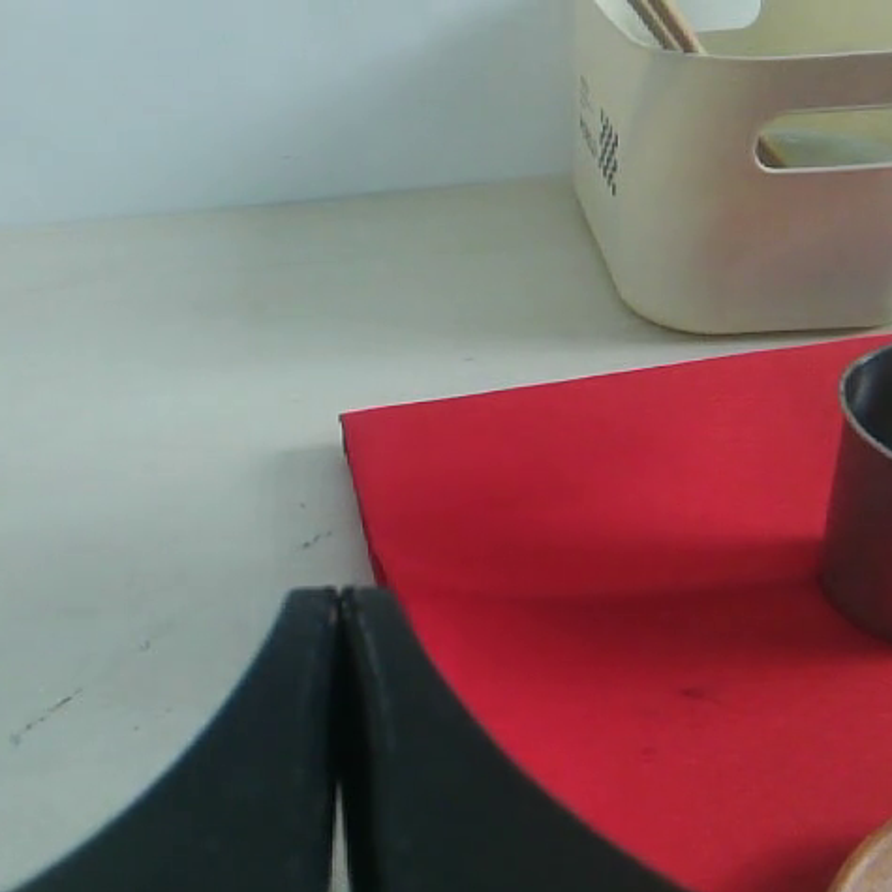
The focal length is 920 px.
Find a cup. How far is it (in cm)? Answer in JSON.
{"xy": [883, 517], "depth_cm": 28.0}
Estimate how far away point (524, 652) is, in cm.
31.2
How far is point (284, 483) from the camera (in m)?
0.410
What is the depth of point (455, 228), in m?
0.609
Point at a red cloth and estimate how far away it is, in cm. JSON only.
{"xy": [594, 545], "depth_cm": 34.7}
